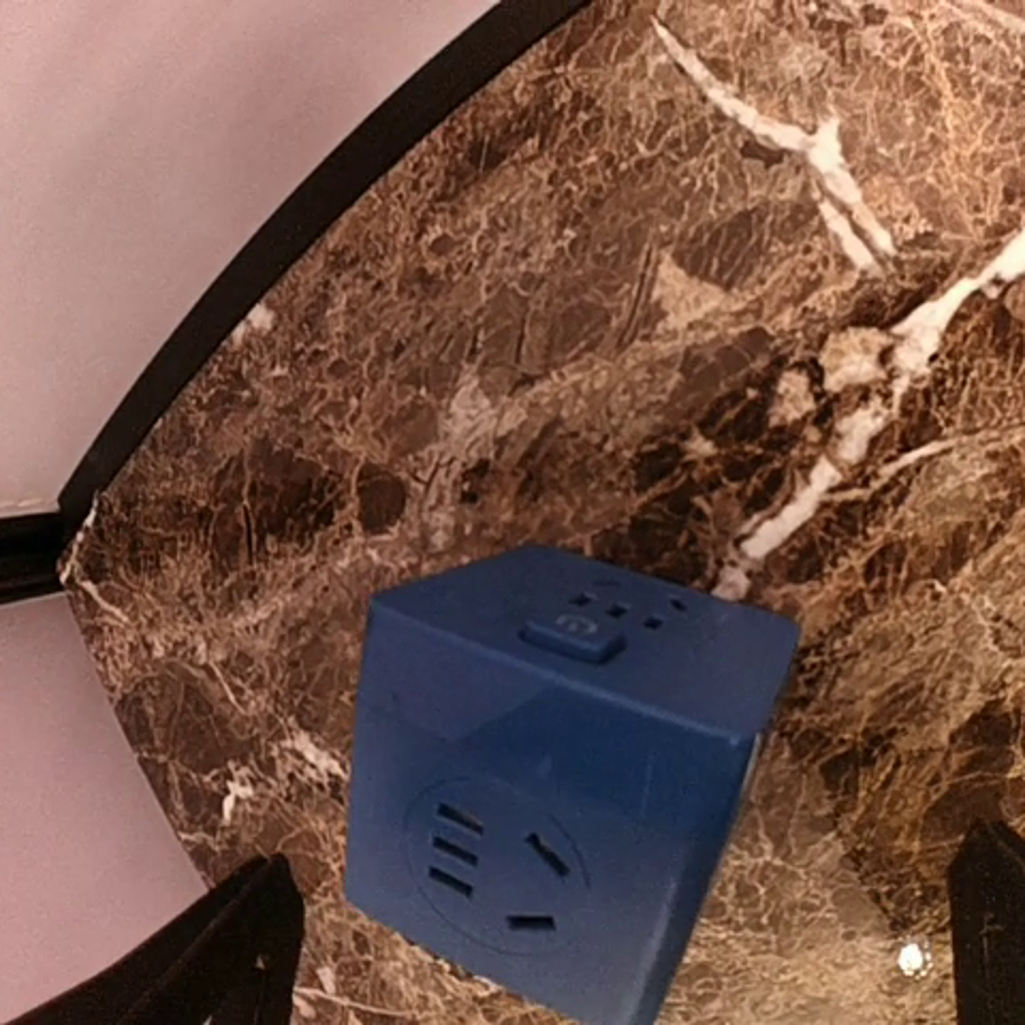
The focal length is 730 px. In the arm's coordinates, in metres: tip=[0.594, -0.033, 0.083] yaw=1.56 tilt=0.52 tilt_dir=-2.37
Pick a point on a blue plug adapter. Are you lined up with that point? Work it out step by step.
Blue plug adapter: pixel (562, 710)
Where the gripper would land: (602, 903)
Gap right in the picture ≈ -0.004 m
Gap up in the picture ≈ 0.029 m
Picture right, in the arm's axes = (cos(yaw), sin(yaw)) = (cos(1.56), sin(1.56)) = (0.011, 1.000)
Picture up, in the arm's axes = (-sin(yaw), cos(yaw)) = (-1.000, 0.011)
Move = gap right × picture right + gap up × picture up = -0.004 × (0.011, 1.000) + 0.029 × (-1.000, 0.011) = (-0.029, -0.004) m
Goal = tip + move = (0.594, -0.033) + (-0.029, -0.004) = (0.565, -0.037) m
Distance to move = √((-0.029)² + (-0.004)²) = 0.029 m
Lined up (within 0.02 m)? 0.029 ≥ 0.02, so no
